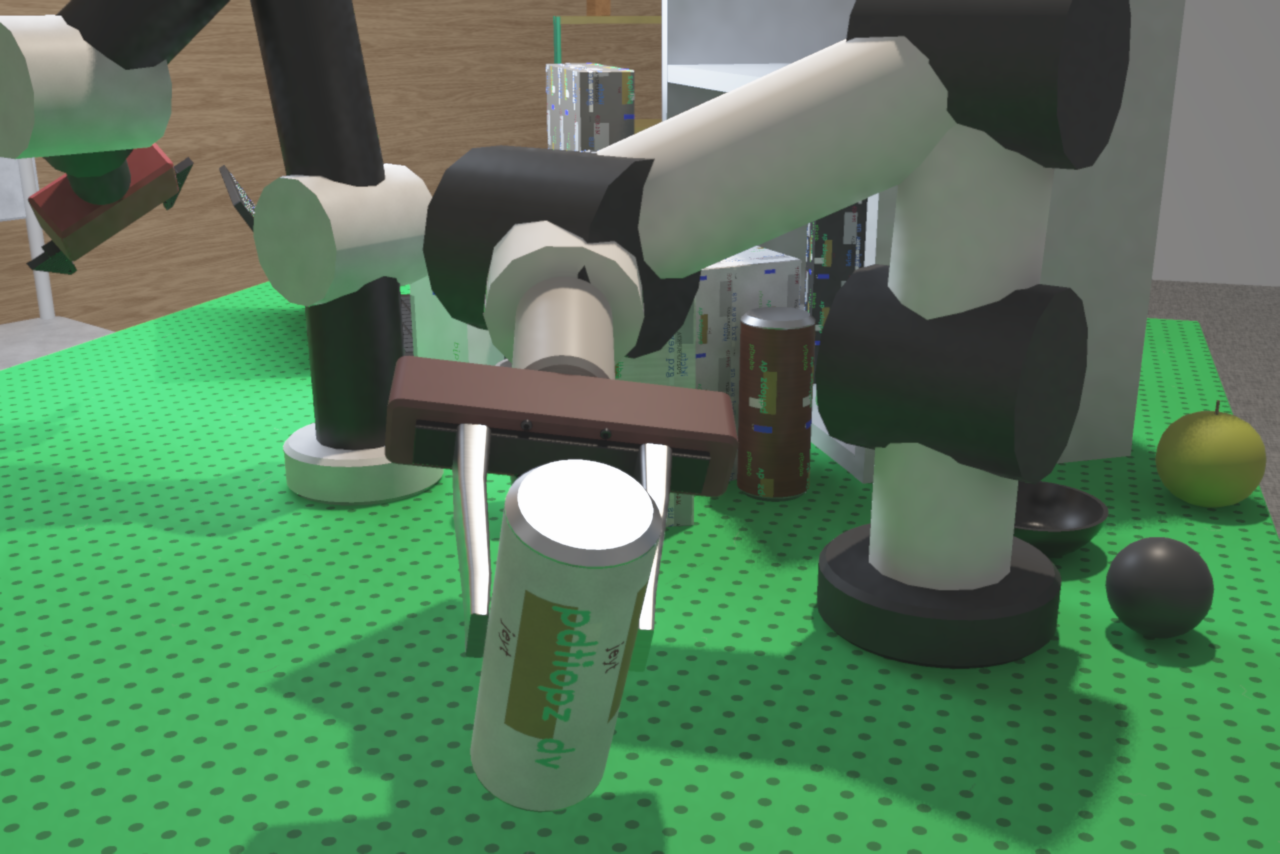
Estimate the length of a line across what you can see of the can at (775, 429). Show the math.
True size: about 13.9 cm
Edge pixels: (774, 501), (778, 307)
Size in pixels = sqrt((778 - 774)^2 + (501 - 307)^2) = 194 px
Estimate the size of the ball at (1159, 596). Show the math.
True size: about 5.5 cm
Edge pixels: (1159, 537), (1159, 637)
Size in pixels = 637 - 537 = 100 px
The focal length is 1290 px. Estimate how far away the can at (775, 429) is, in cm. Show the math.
Depth = focal length * true size / size in pixels = 1290 * 13.9 / 194 = 92.4 cm
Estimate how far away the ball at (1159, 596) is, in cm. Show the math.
Depth = focal length * true size / size in pixels = 1290 * 5.5 / 100 = 71.0 cm
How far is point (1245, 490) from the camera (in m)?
0.890
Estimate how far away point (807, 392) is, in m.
0.911
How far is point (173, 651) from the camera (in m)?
0.715
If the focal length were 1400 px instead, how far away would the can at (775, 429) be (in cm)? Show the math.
Depth = focal length * true size / size in pixels = 1400 * 13.9 / 194 = 100.3 cm
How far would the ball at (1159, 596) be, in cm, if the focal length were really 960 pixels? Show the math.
Depth = focal length * true size / size in pixels = 960 * 5.5 / 100 = 52.8 cm
